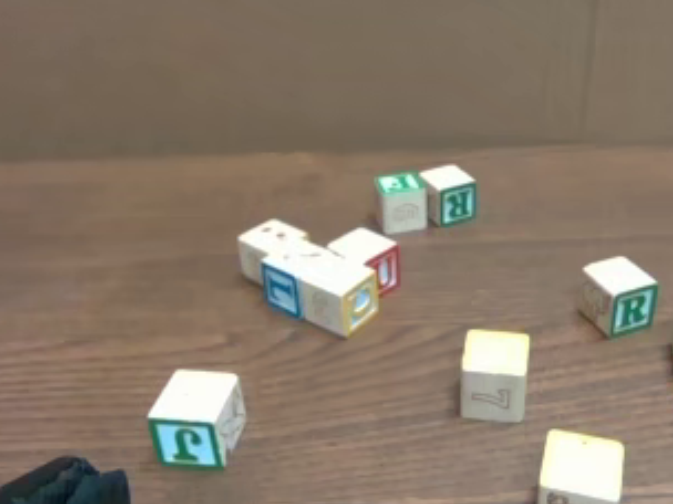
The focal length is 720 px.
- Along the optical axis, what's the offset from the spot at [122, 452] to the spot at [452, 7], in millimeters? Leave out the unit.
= 225
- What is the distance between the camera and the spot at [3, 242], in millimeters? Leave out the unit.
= 531
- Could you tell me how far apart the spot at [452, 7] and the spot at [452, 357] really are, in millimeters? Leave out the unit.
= 319
